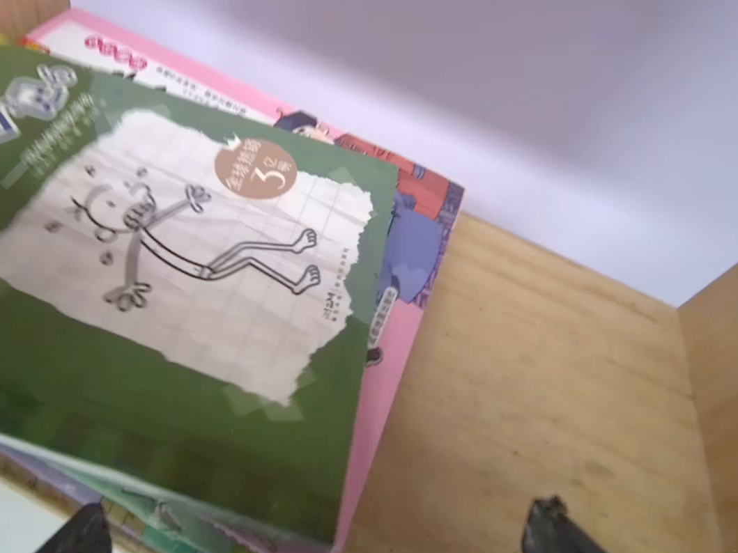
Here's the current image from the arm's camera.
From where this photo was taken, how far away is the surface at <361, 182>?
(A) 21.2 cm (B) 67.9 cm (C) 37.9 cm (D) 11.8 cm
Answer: A
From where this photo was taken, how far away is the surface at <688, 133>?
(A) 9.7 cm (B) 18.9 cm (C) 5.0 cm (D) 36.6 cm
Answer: D
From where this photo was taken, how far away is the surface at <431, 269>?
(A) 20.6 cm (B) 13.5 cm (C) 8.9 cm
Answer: A
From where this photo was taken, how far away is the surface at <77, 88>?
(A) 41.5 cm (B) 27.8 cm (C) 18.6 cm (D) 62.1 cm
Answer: C
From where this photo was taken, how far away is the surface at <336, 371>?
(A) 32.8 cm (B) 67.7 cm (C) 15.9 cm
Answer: C
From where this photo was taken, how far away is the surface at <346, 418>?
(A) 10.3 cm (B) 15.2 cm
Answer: B
